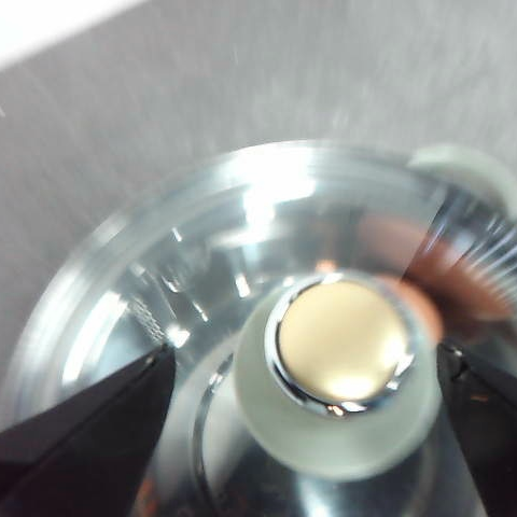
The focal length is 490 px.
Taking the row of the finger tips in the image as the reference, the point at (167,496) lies below it.
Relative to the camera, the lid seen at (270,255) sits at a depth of 26.1 centimeters.
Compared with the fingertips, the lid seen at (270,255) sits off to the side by 1.9 centimeters left.
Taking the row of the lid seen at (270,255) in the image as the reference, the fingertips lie below it.
